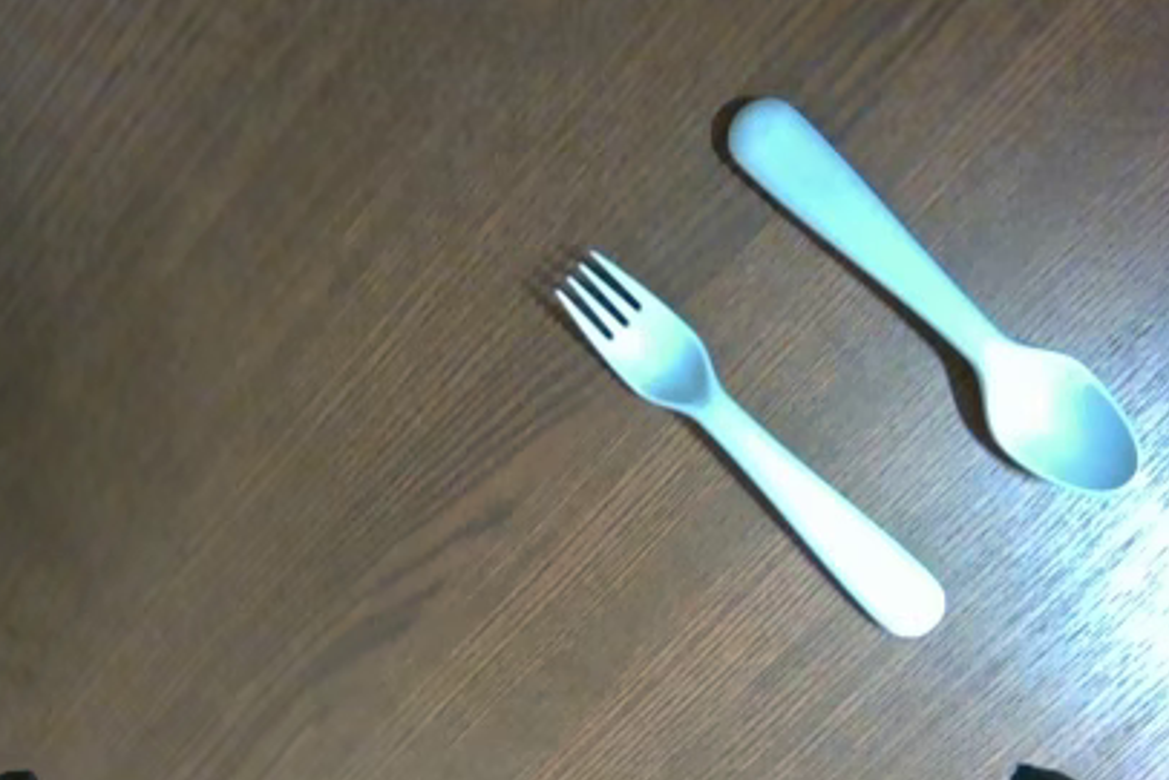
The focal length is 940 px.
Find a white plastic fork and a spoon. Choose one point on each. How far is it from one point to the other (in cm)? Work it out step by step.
White plastic fork: pixel (649, 346), depth ≈ 29.2 cm
Spoon: pixel (1061, 427), depth ≈ 28.4 cm
Gap in the image plane ≈ 12.8 cm
Depth gap = 29.2 − 28.4 = 0.8 cm
Total distance = √(gap in the image plane² + depth gap²) = √(12.8² + 0.8²) = 12.8 cm
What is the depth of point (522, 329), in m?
0.299
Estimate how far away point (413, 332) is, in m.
0.302
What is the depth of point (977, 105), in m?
0.278
